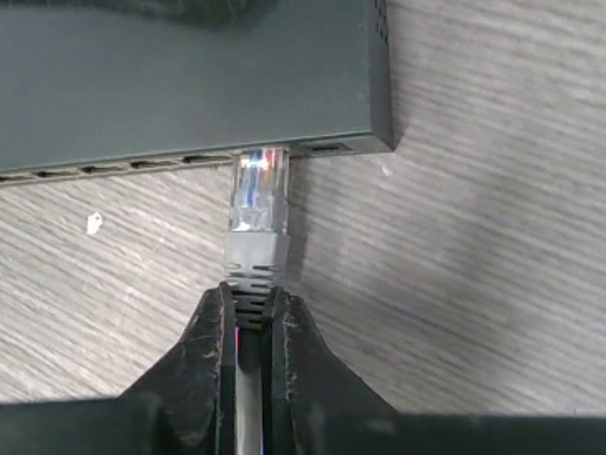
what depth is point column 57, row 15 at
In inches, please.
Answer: It's roughly 6.1 inches from the lens.
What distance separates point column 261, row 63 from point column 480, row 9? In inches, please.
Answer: That's roughly 2.1 inches.
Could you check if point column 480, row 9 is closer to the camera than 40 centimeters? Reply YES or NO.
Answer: YES.
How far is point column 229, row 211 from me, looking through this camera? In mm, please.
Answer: The camera is 166 millimeters from point column 229, row 211.
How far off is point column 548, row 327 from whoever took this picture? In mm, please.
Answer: Estimated at 143 millimeters.
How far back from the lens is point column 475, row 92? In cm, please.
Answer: It's about 15.0 centimeters away.
